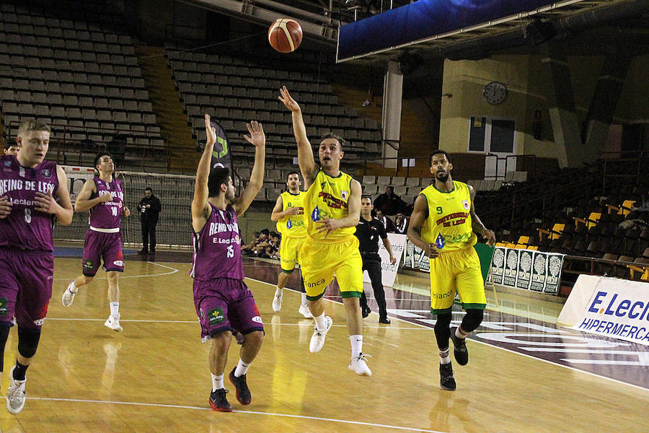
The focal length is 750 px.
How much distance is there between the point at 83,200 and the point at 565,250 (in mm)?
10570

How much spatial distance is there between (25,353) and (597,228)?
13.2 m

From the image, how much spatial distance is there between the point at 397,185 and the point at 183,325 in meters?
15.5

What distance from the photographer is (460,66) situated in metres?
26.7

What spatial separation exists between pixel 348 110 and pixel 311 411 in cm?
2490

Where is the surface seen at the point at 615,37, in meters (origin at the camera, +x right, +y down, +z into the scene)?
(9.02, -5.53, 23.14)

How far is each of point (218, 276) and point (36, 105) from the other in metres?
21.7

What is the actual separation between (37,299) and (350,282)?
2637 mm

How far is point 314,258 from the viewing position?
676 cm

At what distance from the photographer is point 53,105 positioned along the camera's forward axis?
25.2 metres

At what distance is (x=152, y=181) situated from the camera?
77.9 feet

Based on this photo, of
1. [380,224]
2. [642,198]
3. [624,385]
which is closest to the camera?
[624,385]

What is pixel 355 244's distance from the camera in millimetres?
6812

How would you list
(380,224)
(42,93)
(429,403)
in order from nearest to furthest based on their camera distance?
1. (429,403)
2. (380,224)
3. (42,93)

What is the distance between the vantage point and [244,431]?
5.00 meters

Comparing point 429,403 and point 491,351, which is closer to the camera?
point 429,403

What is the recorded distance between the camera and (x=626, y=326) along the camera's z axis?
1036 cm

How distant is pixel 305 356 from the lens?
312 inches

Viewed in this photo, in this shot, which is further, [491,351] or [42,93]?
[42,93]

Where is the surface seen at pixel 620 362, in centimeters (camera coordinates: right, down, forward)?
(343, 169, 865)

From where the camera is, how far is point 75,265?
16438mm

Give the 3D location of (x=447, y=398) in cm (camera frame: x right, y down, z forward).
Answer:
(104, 155, 634)

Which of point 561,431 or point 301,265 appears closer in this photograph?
point 561,431
